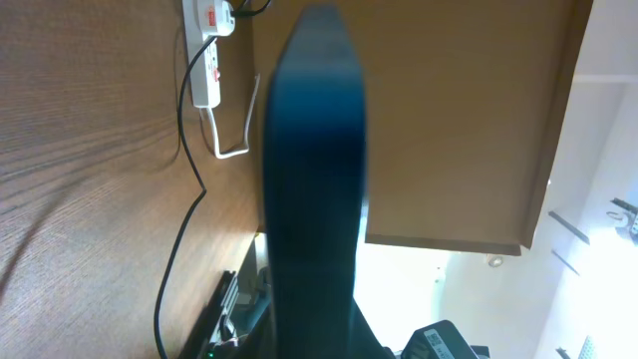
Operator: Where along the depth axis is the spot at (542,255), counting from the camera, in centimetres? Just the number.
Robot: 262.7
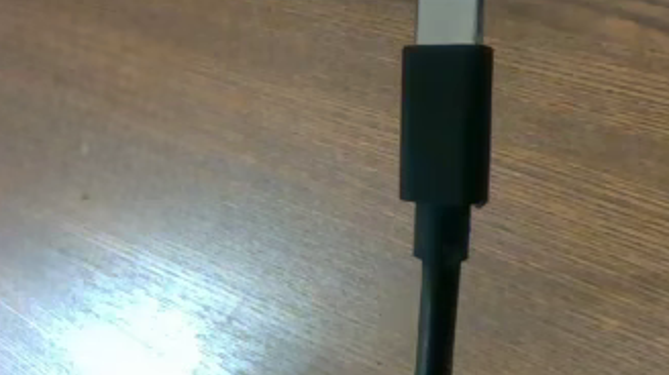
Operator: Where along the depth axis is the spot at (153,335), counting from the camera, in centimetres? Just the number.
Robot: 37.6
